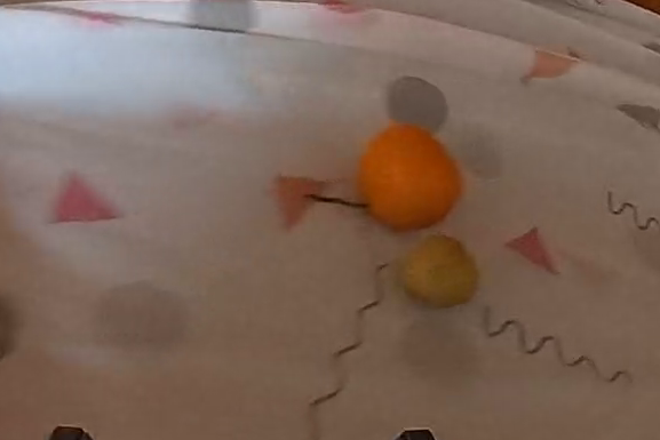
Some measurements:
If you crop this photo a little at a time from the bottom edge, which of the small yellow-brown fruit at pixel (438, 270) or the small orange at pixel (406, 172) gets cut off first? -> the small yellow-brown fruit
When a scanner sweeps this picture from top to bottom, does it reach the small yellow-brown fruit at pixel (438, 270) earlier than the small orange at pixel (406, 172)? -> no
